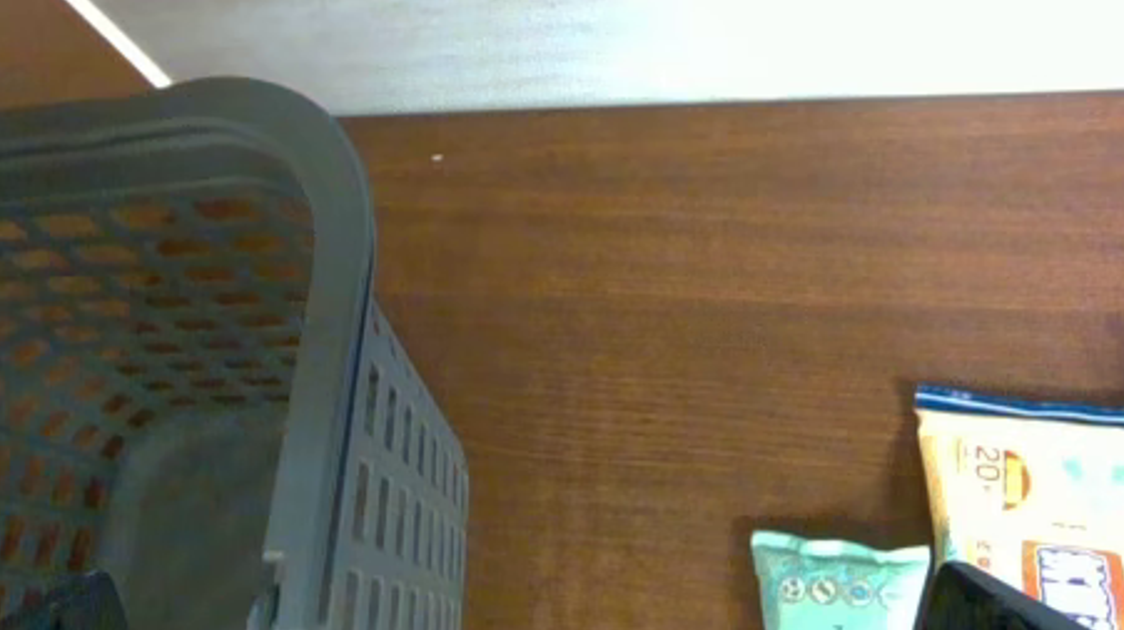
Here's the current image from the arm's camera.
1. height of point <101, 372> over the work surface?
About 105 millimeters.
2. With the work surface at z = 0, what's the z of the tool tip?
About 373 millimeters.
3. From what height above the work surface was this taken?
About 471 millimeters.
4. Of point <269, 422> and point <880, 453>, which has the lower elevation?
Point <880, 453>.
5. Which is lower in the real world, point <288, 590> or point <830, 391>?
Point <830, 391>.
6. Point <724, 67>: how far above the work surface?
About 32 millimeters.
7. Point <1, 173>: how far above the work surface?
About 276 millimeters.
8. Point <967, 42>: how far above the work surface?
About 44 millimeters.
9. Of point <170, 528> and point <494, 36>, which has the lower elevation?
Point <170, 528>.
